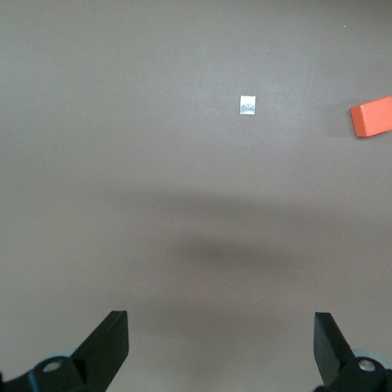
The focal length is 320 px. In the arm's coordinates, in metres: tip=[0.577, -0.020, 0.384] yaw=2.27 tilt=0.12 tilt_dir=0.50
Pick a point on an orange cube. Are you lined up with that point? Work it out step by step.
Orange cube: pixel (373, 117)
Going straight down, the gripper lands at: (241, 189)
Error right in the image: about 0.200 m
Error up in the image: about 0.115 m
Image right, in the arm's axes = (cos(yaw), sin(yaw)) = (cos(2.27), sin(2.27)) = (-0.644, 0.765)
Image up, in the arm's axes = (-sin(yaw), cos(yaw)) = (-0.765, -0.644)
Move = error right * image right + error up * image up = 0.200 * (-0.644, 0.765) + 0.115 * (-0.765, -0.644) = (-0.217, 0.079) m
Target = tip + move = (0.577, -0.020) + (-0.217, 0.079) = (0.360, 0.059) m
Length of the move = sqrt((-0.217)^2 + 0.079^2) = 0.231 m
Lined up (within 0.02 m)? 0.231 >= 0.02, so no
